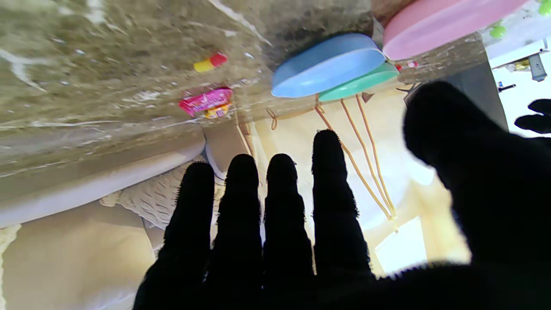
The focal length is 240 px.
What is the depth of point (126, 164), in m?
0.493
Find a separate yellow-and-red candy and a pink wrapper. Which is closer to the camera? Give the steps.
Separate yellow-and-red candy: at (210, 62), depth ≈ 19.9 cm
Pink wrapper: at (205, 101), depth ≈ 28.6 cm
Comparison: 19.9 < 28.6
Closer: separate yellow-and-red candy
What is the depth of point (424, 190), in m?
0.819
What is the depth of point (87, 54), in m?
0.144
